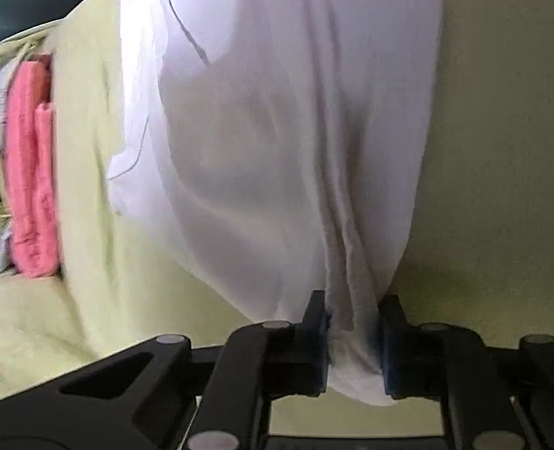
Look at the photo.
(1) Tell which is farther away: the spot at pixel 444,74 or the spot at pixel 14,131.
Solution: the spot at pixel 14,131
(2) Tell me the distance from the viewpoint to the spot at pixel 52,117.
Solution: 32.5 in
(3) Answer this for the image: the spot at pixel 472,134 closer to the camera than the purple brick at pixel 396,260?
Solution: not in frame
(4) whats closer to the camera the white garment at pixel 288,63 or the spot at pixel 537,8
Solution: the spot at pixel 537,8
